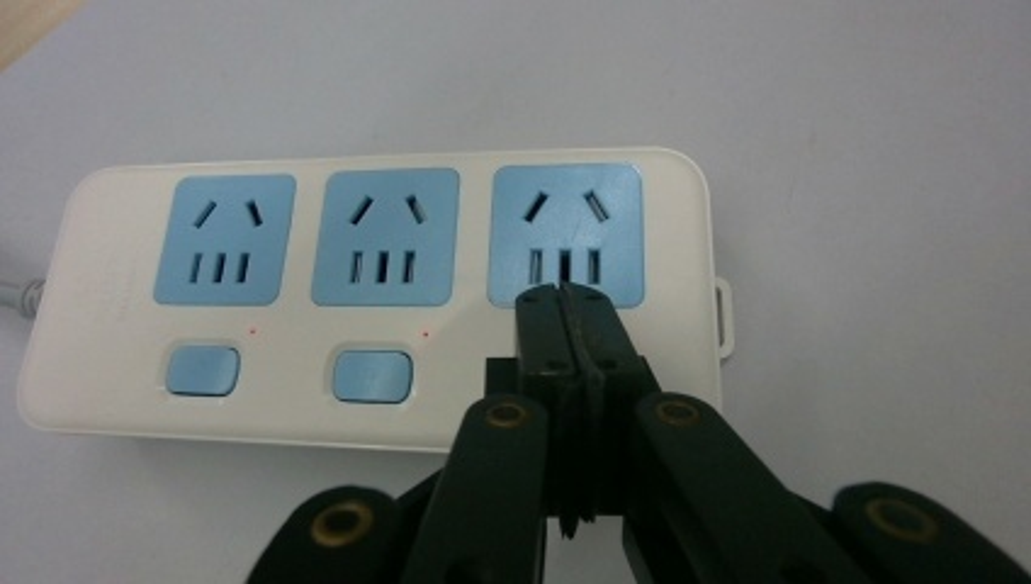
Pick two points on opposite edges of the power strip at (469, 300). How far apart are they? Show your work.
True size: about 16.5 cm
Endpoints: (37, 317), (712, 291)
Size in pixels = sqrt((712 - 37)^2 + (317 - 291)^2) = 676 px
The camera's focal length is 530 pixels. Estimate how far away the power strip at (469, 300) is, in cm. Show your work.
Depth = focal length * true size / size in pixels = 530 * 16.5 / 676 = 12.9 cm
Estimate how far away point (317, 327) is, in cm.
12.1
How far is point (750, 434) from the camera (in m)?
0.132
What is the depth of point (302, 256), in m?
0.126
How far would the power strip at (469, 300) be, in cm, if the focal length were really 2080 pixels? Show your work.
Depth = focal length * true size / size in pixels = 2080 * 16.5 / 676 = 50.8 cm
